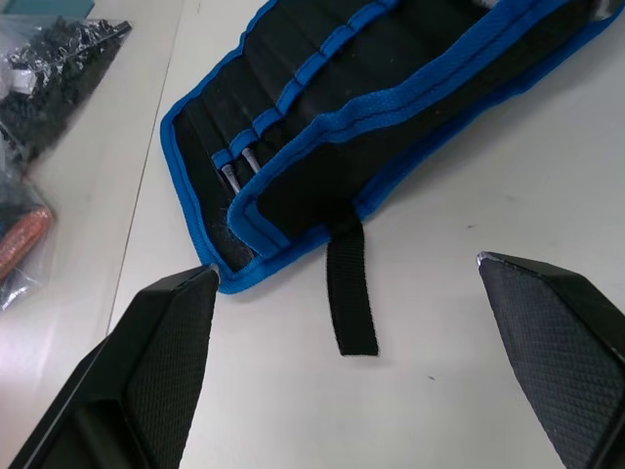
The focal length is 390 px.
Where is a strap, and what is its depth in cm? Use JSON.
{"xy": [352, 286], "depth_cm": 15.7}
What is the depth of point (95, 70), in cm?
37.0
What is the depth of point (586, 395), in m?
0.063
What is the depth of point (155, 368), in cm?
6.4
